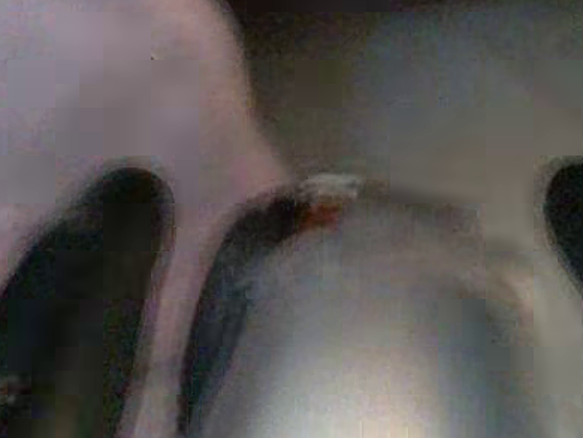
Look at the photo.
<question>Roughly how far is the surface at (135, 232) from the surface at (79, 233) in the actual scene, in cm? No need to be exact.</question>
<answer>Roughly 1 cm.</answer>
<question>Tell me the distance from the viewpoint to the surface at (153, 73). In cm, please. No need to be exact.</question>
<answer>Roughly 17 cm.</answer>
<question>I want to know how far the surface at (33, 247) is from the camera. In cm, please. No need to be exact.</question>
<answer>Roughly 7 cm.</answer>
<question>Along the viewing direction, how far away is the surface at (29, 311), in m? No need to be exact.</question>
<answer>Roughly 0.06 m.</answer>
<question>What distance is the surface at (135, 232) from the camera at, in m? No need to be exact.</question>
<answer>Roughly 0.08 m.</answer>
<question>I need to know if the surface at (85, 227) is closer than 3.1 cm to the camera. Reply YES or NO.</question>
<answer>NO.</answer>
